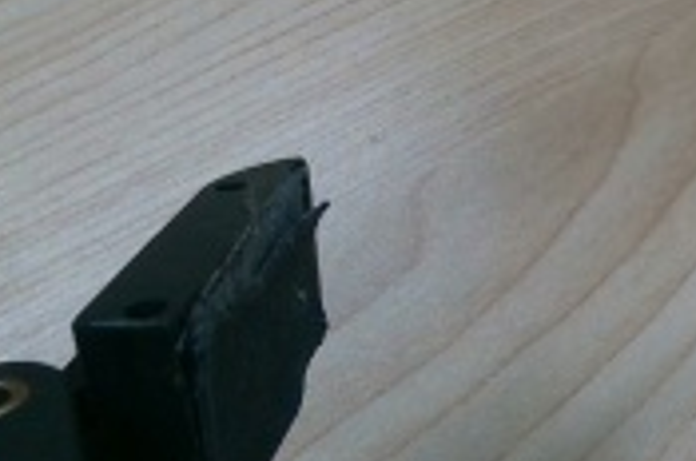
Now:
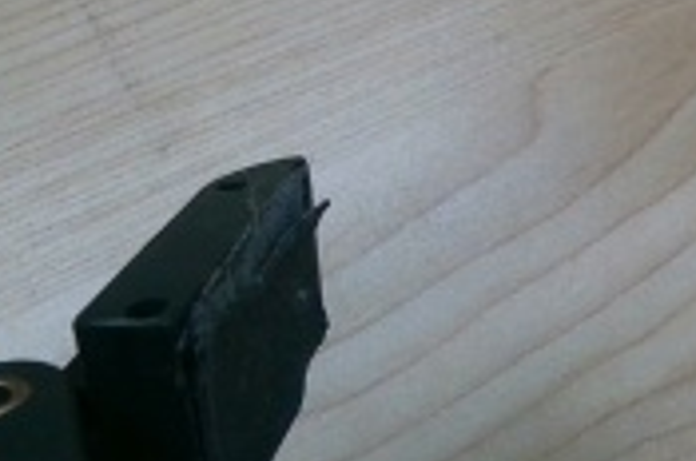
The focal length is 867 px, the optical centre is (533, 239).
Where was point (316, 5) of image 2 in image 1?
[163, 118]
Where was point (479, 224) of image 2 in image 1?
[357, 369]
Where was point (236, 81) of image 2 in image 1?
[71, 219]
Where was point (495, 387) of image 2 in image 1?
out of view
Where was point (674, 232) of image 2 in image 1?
[579, 357]
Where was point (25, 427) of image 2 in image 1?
on the gripper
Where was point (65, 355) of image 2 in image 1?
out of view
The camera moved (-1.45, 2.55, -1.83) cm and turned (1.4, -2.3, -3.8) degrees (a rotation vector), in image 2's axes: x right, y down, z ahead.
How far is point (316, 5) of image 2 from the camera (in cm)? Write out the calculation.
In image 1: (163, 118)
Lens distortion: small
Without the rotation = (163, 118) rotated by (-1.4, 2.3, 3.8) degrees = (213, 119)
Disparity in y = 119 − 5 = 114 px
Pixels from centre = 119 − 239 = -120 px
Depth = (focal length × move down − pixels from centre × move ahead) / disparity = (867 × 2.55 − (-120) × (-1.83)) / 114 = (2210.85 − 219.6) / 114 = 1991.25 / 114 = 17.5 cm
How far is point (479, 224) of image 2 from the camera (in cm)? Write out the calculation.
In image 1: (357, 369)
Lens distortion: small
Without the rotation = (357, 369) rotated by (-1.4, 2.3, 3.8) degrees = (383, 379)
Disparity in y = 379 − 224 = 155 px
Pixels from centre = 379 − 239 = 140 px
Depth = (focal length × move down − pixels from centre × move ahead) / disparity = (867 × 2.55 − 140 × (-1.83)) / 155 = (2210.85 − (-256.2)) / 155 = 2467.05 / 155 = 15.9 cm
